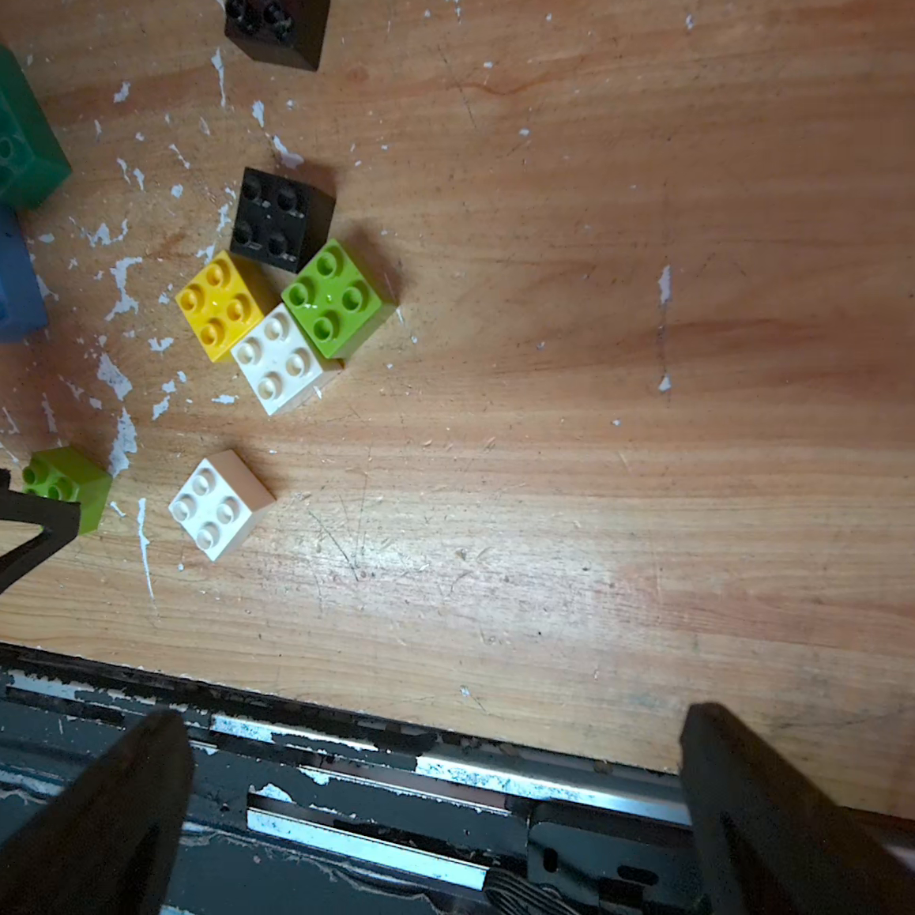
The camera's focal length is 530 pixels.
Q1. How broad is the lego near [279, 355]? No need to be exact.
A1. About 3cm, judging by the image.

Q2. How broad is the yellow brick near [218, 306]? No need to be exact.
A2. Just about 4cm.

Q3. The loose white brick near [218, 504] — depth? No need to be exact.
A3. It's roughly 24cm from the lens.

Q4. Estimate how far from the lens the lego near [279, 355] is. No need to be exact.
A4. Its depth is about 22cm.

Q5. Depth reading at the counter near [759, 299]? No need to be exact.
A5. The counter near [759, 299] sits about 19cm away.

